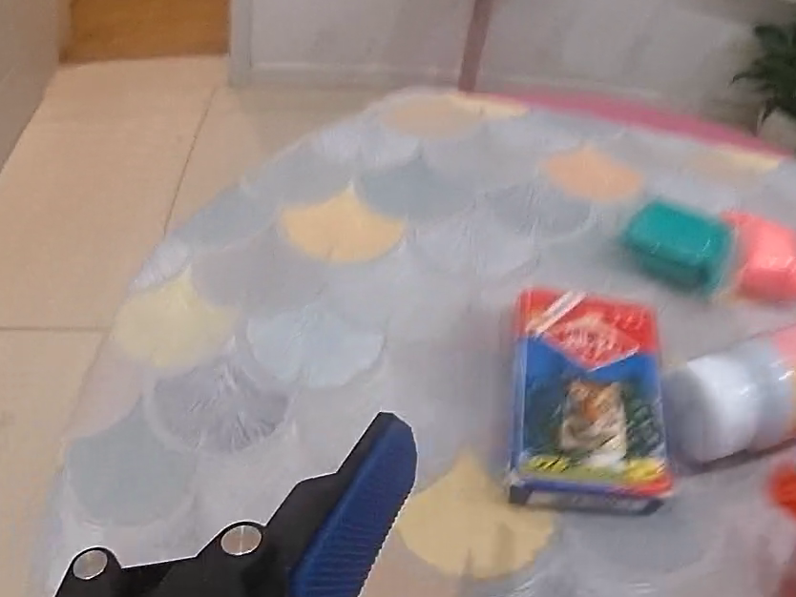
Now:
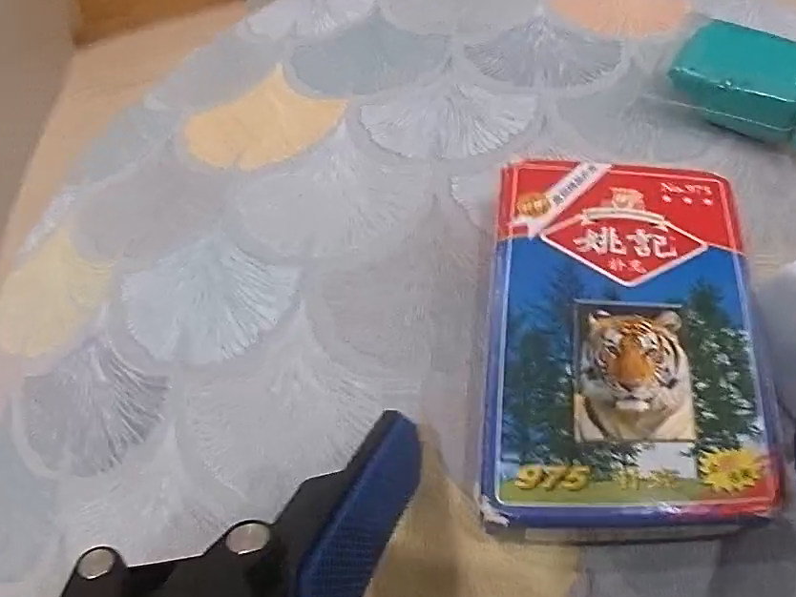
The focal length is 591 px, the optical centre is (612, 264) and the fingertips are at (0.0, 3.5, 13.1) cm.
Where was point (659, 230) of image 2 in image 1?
[611, 337]
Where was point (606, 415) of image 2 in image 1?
[577, 435]
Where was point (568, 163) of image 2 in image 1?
[558, 291]
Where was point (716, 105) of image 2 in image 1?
[651, 257]
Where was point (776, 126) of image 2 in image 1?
[689, 275]
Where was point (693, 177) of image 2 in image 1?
[634, 306]
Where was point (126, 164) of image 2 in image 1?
[237, 237]
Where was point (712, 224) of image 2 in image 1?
[643, 336]
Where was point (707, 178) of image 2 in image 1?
[642, 307]
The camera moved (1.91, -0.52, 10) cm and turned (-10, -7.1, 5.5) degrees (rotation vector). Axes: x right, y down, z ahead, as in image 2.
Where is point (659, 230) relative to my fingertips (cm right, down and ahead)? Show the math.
In image 1: (611, 337)
Lens distortion: small
Corrected for the turn = (611, 337) rotated by (10, 7.1, -5.5) degrees = (687, 230)
Disparity in x = 687 − 659 = 28 px
Pixels from centre = 687 − 612 = 75 px
Depth = (focal length × move right − pixels from centre × move ahead) / disparity = (591 × 1.91 − 75 × 10) / 28 = (1128.81 − 750) / 28 = 378.81 / 28 = 13.5 cm
Right of the camera = (x − centre x) × depth / focal length = (659 − 612) × 13.5 / 591 = 1.1 cm
Down from the camera = (y − centre y) × depth / focal length = (230 − 264) × 13.5 / 591 = -0.8 cm
From the fingertips = (right, down, depth) − fingertips = (1.1, -0.8, 13.5) − (0.0, 3.5, 13.1) = (1.1, -4.3, 0.4) cm
Would closing now pinch that exact spot? no
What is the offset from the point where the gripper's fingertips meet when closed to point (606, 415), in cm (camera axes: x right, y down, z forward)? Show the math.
In image 1: (577, 435)
Lens distortion: small
Corrected for the turn = (577, 435) rotated by (10, 7.1, -5.5) degrees = (662, 327)
Disparity in y = 327 − 415 = -88 px
Pixels from centre = 327 − 264 = 63 px
Depth = (focal length × move down − pixels from centre × move ahead) / disparity = (591 × (-0.52) − 63 × 10) / (-88) = (-307.32 − 630) / (-88) = -937.32 / (-88) = 10.7 cm
Right of the camera = (x − centre x) × depth / focal length = (606 − 612) × 10.7 / 591 = -0.1 cm
Down from the camera = (y − centre y) × depth / focal length = (415 − 264) × 10.7 / 591 = 2.7 cm
From the fingertips = (right, down, depth) − fingertips = (-0.1, 2.7, 10.7) − (0.0, 3.5, 13.1) = (-0.1, -0.8, -2.4) cm
Would closing now pinch that exact spot? maybe
